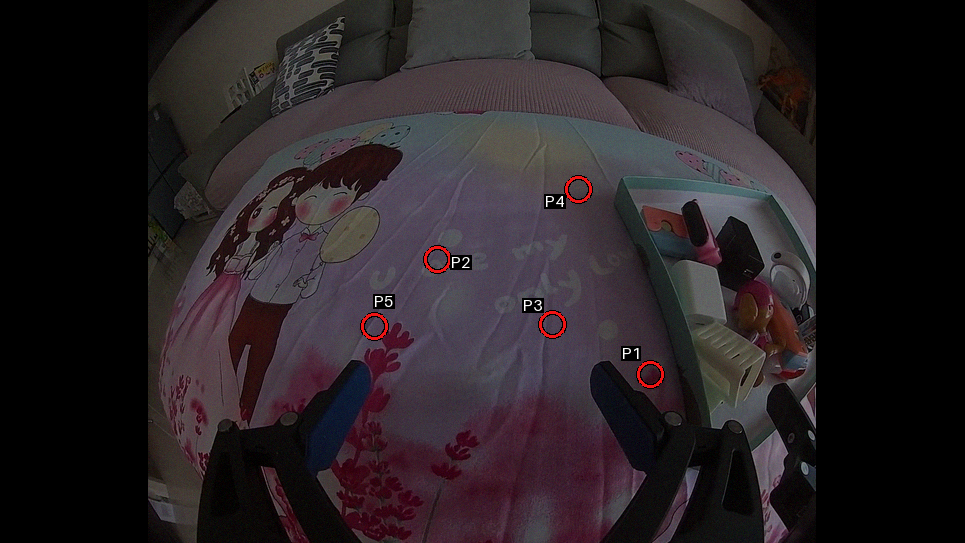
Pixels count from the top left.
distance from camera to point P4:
22.4 centimeters.
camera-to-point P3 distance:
15.9 centimeters.
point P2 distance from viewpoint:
19.3 centimeters.
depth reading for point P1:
13.0 centimeters.
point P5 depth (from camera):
16.5 centimeters.
